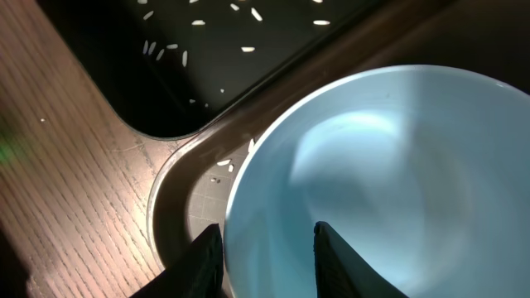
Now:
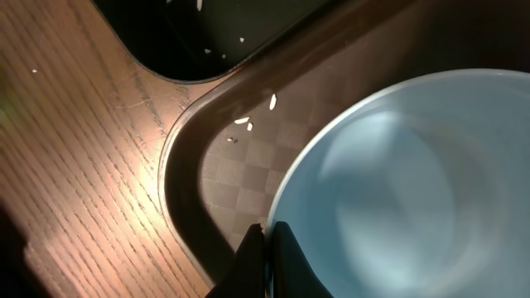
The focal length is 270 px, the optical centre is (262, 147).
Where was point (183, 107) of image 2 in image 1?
[171, 150]
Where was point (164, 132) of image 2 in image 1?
[154, 173]
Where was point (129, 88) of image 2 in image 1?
[124, 134]
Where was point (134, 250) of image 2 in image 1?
[127, 283]
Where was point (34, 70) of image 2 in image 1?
[42, 119]
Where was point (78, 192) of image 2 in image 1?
[77, 228]
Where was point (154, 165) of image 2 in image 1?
[145, 203]
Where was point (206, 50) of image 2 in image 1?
[191, 101]
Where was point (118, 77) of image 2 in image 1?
[115, 124]
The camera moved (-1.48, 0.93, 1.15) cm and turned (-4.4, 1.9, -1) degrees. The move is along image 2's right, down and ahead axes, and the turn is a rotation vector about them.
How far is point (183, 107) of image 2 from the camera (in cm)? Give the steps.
Same point in image 1: (171, 150)
Lens distortion: small
Without the rotation = (171, 150) rotated by (4.4, -1.9, 1) degrees = (161, 127)
Parallax in x = 161 − 183 = -22 px
Pixels from centre = 161 − 262 = -101 px
Depth = (focal length × move right − pixels from centre × move ahead) / parallax = (270 × (-1.48) − (-101) × 1.15) / (-22) = (-399.6 − (-116.15)) / (-22) = -283.45 / (-22) = 12.9 cm
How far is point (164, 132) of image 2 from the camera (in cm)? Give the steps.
Same point in image 1: (154, 173)
Lens distortion: small
Without the rotation = (154, 173) rotated by (4.4, -1.9, 1) degrees = (144, 150)
Parallax in x = 144 − 164 = -20 px
Pixels from centre = 144 − 262 = -118 px
Depth = (focal length × move right − pixels from centre × move ahead) / parallax = (270 × (-1.48) − (-118) × 1.15) / (-20) = (-399.6 − (-135.7)) / (-20) = -263.9 / (-20) = 13.2 cm
